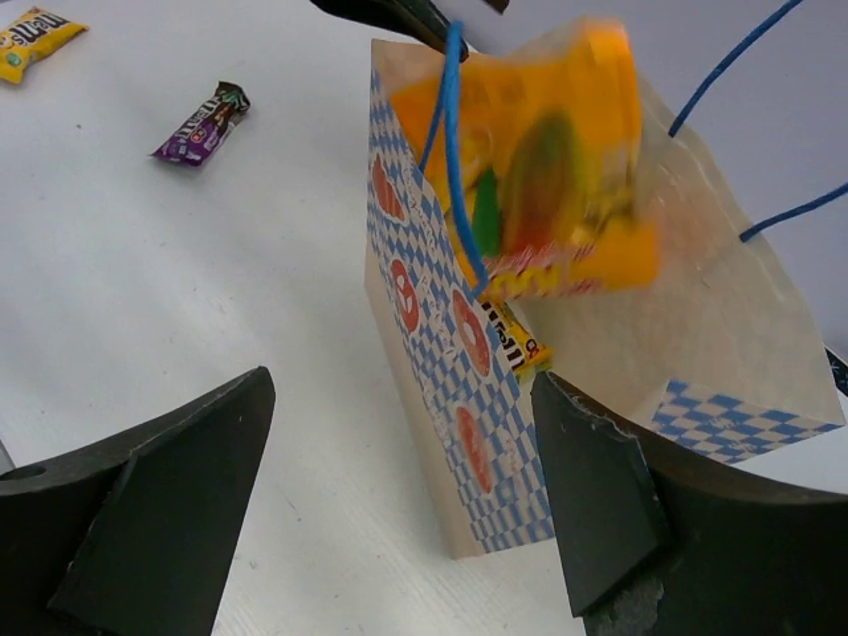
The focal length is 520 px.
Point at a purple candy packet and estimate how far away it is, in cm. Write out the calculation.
Location: (204, 131)
Edges: (191, 117), (221, 145)
Span in the image = √((221 − 191)² + (145 − 117)²) = 41 px
True span ≈ 4.4 cm
Depth = focal length × true span ÷ span in the image = 520 × 4.4 ÷ 41 = 55.8 cm
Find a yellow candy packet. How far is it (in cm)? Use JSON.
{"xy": [40, 32], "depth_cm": 62.1}
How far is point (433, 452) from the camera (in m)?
0.422
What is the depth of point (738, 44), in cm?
47.7
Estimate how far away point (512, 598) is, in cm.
42.8
